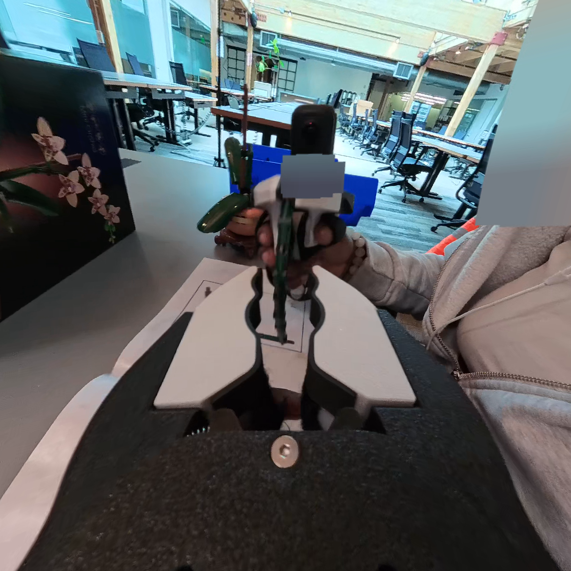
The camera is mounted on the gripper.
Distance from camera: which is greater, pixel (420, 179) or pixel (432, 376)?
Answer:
That would be pixel (420, 179).
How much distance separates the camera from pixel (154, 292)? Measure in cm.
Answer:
It's about 27.7 cm away.
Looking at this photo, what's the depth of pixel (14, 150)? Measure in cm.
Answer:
It's roughly 19.7 cm from the lens.
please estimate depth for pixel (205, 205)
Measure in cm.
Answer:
The depth is 49.8 cm.
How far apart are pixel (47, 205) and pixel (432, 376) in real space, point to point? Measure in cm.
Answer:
It's about 33.5 cm.
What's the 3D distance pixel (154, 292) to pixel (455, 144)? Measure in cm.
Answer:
Around 579.0 cm, point to point.
